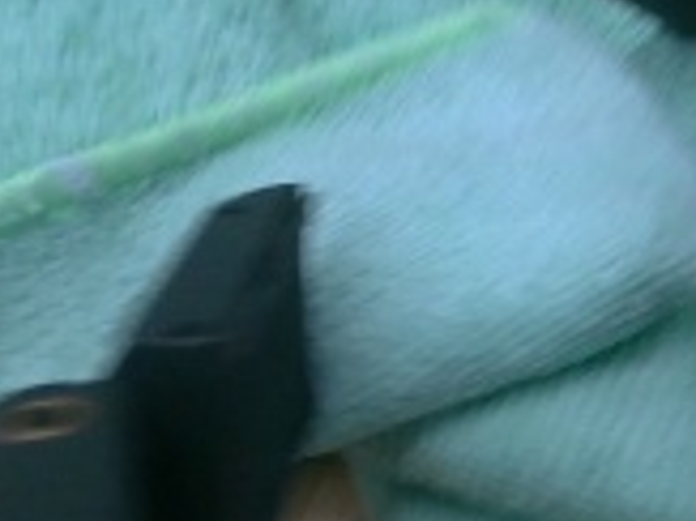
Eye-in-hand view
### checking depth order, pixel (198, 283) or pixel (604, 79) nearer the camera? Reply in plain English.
Pixel (198, 283) is closer.

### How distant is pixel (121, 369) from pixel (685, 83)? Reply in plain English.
Somewhere around 4 inches.

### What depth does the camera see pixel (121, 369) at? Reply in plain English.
3 inches, roughly.

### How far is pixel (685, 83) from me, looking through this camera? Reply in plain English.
It's about 6 inches away.

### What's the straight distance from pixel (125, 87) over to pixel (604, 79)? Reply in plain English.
About 3 inches.

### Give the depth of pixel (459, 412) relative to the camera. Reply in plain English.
The camera is 4 inches from pixel (459, 412).

